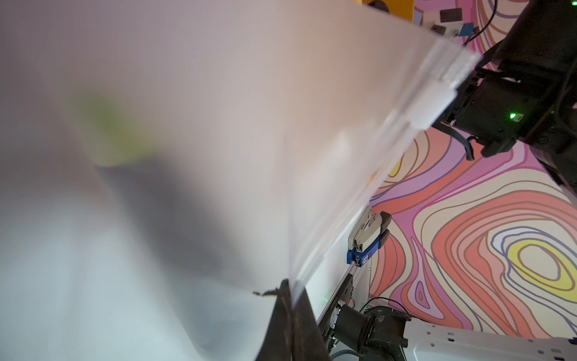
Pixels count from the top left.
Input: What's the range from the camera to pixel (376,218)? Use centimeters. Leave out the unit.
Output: 51.4
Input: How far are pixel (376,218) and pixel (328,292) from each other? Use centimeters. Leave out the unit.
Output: 21.8
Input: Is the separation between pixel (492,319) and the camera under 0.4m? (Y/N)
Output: N
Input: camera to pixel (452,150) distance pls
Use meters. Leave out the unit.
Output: 0.479
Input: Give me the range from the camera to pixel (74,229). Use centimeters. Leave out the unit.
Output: 9.5
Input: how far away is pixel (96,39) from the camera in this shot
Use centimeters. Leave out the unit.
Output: 9.0
